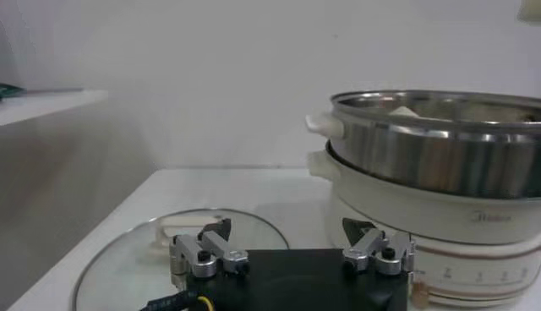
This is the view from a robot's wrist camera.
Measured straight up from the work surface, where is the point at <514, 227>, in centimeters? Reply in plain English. Measured up from the work surface, the point at <514, 227> is at 12.6cm.
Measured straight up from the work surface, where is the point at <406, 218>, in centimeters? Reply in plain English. Measured up from the work surface, the point at <406, 218> is at 11.9cm.
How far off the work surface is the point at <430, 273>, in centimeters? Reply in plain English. Relative to the work surface, the height of the point at <430, 273> is 6.4cm.
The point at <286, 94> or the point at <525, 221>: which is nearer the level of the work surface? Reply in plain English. The one that's lower is the point at <525, 221>.
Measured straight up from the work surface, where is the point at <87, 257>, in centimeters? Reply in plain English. The point at <87, 257> is 0.0cm above the work surface.
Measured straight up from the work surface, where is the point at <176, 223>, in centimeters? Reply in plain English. Relative to the work surface, the height of the point at <176, 223> is 7.4cm.
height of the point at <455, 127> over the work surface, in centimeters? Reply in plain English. Relative to the work surface, the height of the point at <455, 127> is 22.3cm.
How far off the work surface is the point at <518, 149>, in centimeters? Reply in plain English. The point at <518, 149> is 20.8cm above the work surface.
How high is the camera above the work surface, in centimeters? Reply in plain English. The lens's height over the work surface is 28.5cm.
